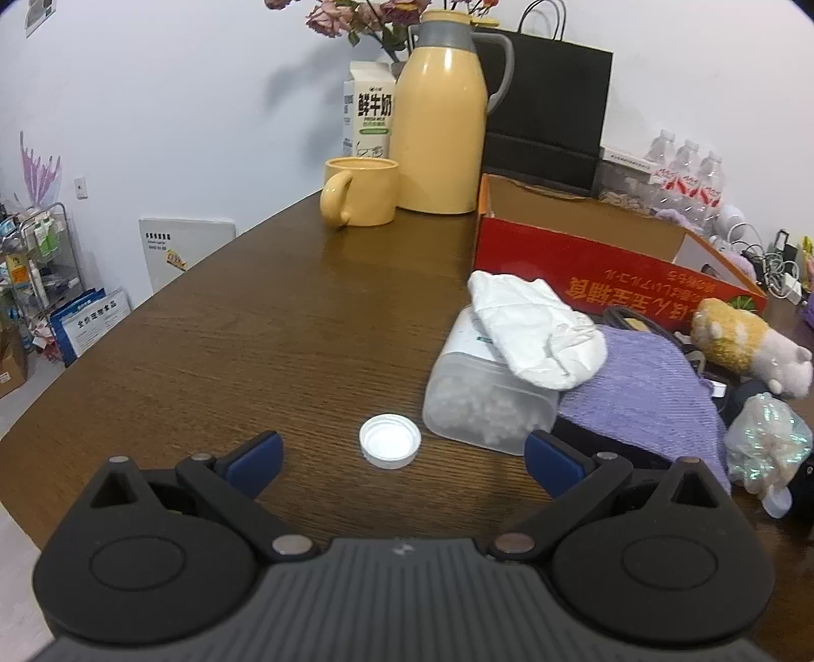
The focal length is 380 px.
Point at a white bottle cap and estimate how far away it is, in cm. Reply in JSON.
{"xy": [390, 441], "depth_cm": 17.8}
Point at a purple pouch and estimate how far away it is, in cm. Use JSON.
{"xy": [646, 392], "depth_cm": 16.9}
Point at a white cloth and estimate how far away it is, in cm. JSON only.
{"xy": [534, 326], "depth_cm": 18.9}
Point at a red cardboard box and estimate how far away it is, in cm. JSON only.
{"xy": [610, 260], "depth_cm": 28.1}
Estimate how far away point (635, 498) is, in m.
0.077
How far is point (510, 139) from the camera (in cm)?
56.0
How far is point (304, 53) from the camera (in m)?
0.626
